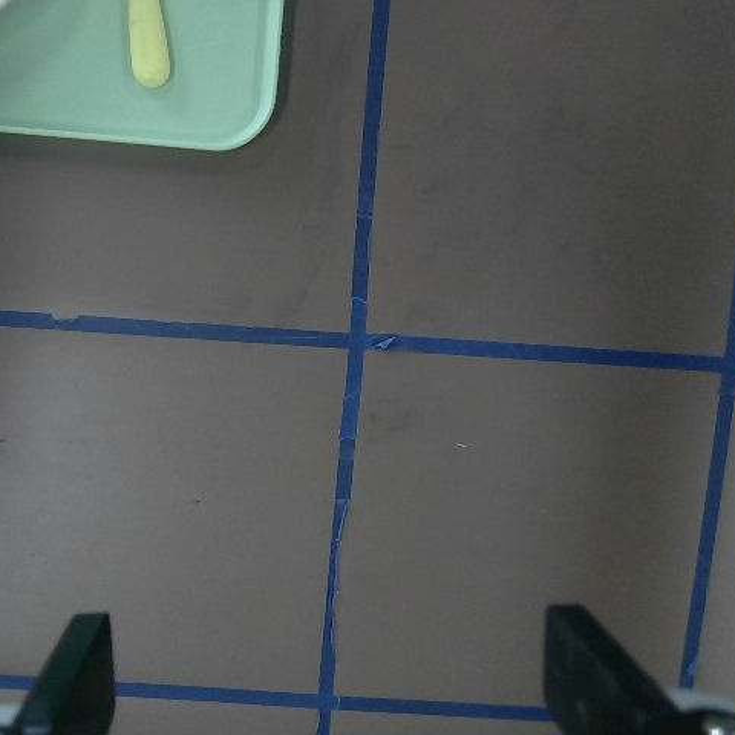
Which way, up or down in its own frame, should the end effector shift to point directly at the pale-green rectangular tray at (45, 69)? up
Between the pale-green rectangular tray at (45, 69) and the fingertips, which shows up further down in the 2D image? the fingertips
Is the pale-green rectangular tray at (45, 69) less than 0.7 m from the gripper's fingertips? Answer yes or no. yes
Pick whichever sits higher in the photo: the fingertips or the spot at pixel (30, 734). the fingertips
